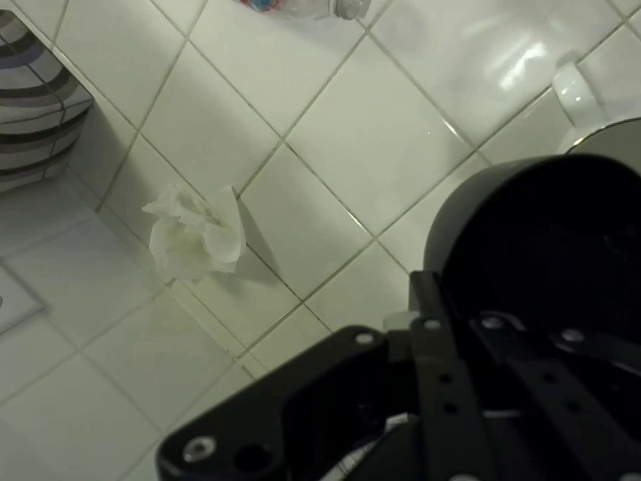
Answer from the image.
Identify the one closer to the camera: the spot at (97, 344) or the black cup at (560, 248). the black cup at (560, 248)
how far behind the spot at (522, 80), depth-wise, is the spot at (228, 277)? approx. 19.6cm
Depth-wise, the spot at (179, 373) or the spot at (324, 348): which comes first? the spot at (324, 348)
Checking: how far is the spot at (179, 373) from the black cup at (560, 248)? approx. 42.7cm
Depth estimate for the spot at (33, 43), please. approx. 47.2cm
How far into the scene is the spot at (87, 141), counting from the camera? approx. 50.8cm
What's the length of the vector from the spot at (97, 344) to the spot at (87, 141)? approx. 20.2cm
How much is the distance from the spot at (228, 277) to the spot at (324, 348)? approx. 40.0cm
